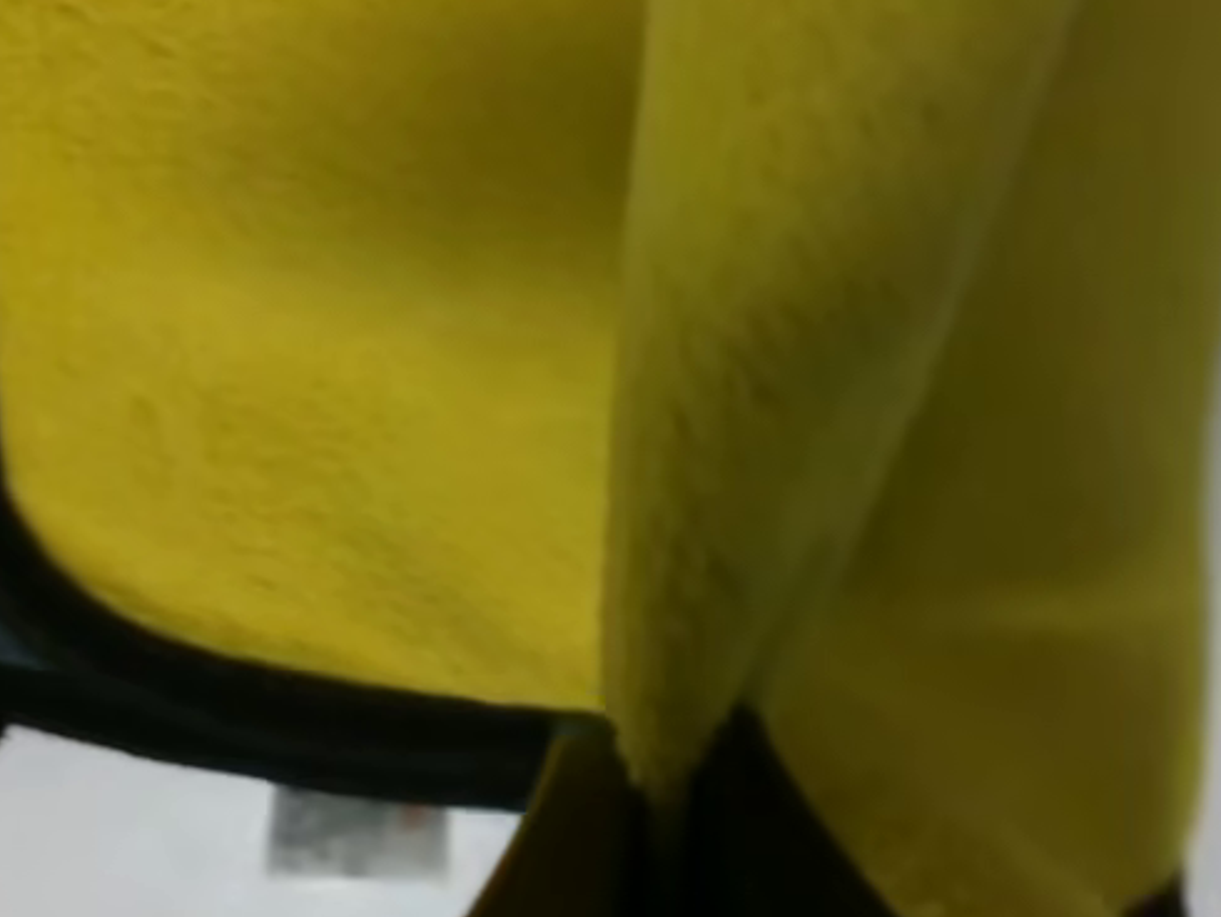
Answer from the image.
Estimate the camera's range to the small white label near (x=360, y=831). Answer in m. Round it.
0.21 m.

